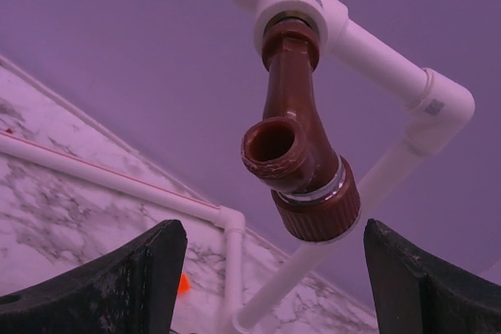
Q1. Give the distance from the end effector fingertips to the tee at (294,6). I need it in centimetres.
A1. ~10.3 cm

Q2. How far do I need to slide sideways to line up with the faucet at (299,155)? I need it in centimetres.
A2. 0.9 cm to the right

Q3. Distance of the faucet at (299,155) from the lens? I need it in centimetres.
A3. ~10.4 cm

